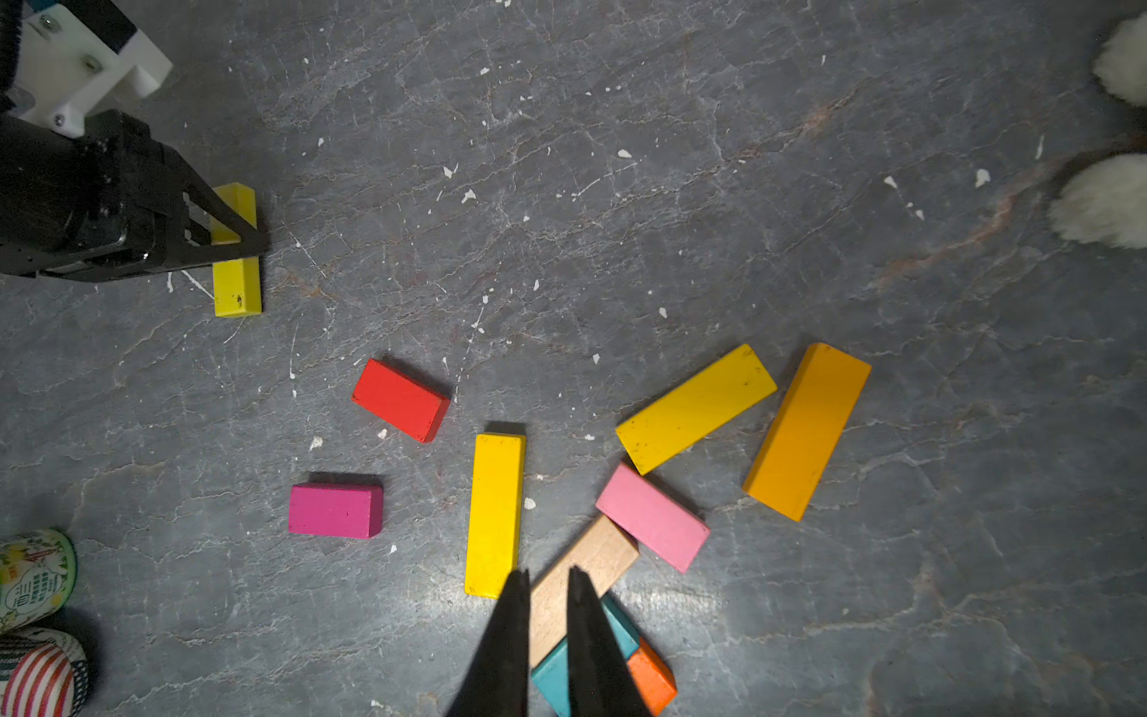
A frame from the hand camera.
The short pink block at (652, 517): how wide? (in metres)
approximately 0.030m
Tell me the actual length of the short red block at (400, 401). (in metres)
approximately 0.062m
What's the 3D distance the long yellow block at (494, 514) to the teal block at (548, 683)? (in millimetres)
approximately 94mm
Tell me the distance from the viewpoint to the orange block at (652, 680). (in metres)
approximately 0.225m
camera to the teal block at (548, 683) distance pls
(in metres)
approximately 0.233m
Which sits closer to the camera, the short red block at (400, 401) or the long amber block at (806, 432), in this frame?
the long amber block
